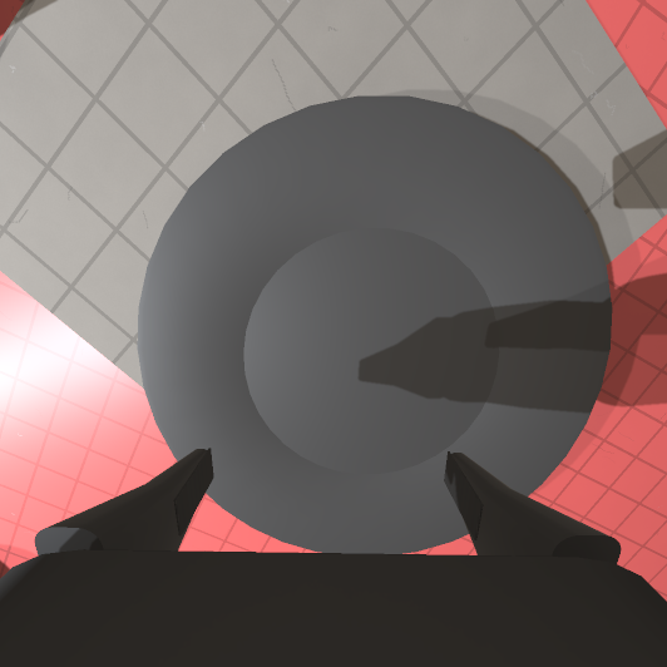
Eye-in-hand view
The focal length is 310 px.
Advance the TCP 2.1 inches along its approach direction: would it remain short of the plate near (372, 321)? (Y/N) Y
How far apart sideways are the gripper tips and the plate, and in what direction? I need to move sideways to line up with the plate, and the move is 1.0 inches right.
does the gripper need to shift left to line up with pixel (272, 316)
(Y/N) Y
